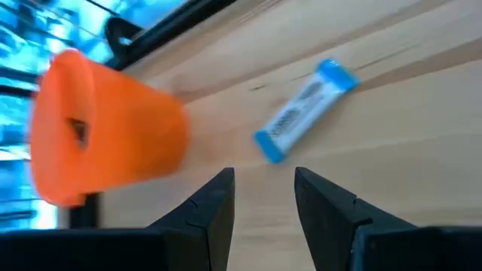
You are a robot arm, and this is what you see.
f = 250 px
The blue-and-white candy bar lies to the gripper's right.
Along where the gripper points, the separation between its tips and the blue-and-white candy bar is 10.2 cm.
